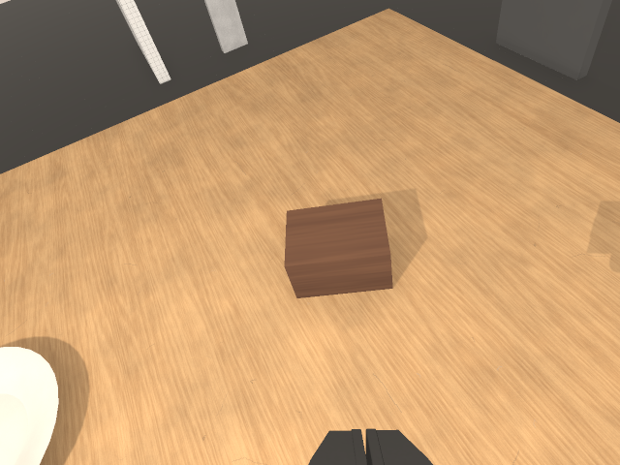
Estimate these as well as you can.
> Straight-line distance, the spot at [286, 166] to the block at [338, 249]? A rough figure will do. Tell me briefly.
That's roughly 7 inches.
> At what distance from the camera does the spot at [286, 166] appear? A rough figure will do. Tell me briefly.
Around 19 inches.
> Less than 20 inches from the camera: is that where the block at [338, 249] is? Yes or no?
Yes.
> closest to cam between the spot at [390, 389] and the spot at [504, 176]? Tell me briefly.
Going with the spot at [390, 389].
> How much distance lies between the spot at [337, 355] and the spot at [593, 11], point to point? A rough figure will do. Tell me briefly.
I'd say 60 inches.
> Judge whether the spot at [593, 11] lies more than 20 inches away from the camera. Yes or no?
Yes.
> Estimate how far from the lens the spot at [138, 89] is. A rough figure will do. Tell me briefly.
Roughly 80 inches from the viewpoint.
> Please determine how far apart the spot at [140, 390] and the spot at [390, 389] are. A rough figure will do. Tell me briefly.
roughly 8 inches
